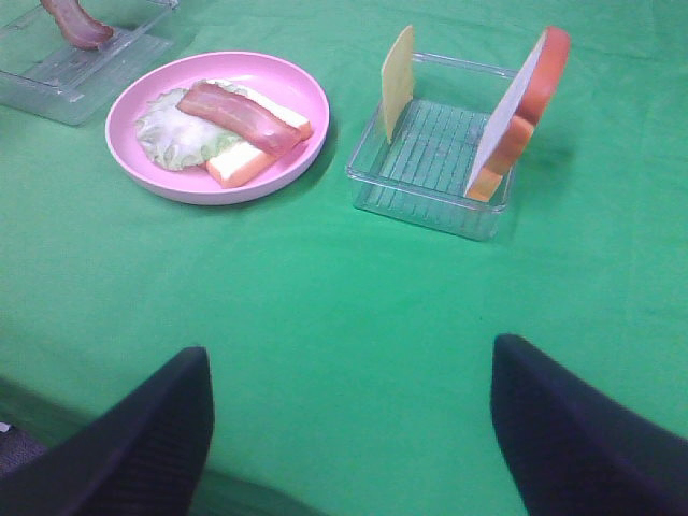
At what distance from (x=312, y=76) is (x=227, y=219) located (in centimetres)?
22.3

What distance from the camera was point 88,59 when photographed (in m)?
0.616

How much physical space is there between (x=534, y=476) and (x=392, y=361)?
284 mm

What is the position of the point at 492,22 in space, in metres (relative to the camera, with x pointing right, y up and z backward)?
(0.185, 0.271, -0.677)

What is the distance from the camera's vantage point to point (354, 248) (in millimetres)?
445

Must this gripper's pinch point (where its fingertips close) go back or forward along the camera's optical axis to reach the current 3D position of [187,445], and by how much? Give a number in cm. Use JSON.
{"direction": "back", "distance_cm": 1.9}

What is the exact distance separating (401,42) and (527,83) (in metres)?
0.154

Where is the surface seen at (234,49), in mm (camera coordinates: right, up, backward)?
(-128, 221, -631)

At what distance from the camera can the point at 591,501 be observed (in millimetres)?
79

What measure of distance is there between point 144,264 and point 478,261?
0.886 ft

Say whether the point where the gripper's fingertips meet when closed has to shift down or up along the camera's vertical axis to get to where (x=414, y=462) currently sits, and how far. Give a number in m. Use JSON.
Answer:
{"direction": "down", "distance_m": 0.109}

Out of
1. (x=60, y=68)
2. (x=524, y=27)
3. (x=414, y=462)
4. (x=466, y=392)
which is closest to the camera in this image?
(x=414, y=462)

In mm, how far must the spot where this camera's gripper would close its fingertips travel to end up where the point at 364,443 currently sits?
246

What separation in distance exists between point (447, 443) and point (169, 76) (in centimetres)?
43.9

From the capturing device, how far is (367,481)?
13.02 inches

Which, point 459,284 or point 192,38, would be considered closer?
point 459,284

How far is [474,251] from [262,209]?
18.5cm

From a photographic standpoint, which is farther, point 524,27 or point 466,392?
point 524,27

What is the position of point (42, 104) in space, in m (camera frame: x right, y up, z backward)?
(-0.313, 0.139, -0.562)

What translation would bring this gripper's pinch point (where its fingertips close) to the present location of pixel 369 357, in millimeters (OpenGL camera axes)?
(17, -53, -262)

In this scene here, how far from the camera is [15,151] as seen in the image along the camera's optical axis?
1.701 feet

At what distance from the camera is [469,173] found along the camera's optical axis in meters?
0.503

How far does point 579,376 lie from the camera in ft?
1.231

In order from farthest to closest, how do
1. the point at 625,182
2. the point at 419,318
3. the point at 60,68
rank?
the point at 60,68, the point at 625,182, the point at 419,318

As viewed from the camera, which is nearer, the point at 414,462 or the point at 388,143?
the point at 414,462

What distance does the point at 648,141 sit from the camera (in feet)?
1.754

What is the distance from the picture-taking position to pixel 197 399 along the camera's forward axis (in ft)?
0.352
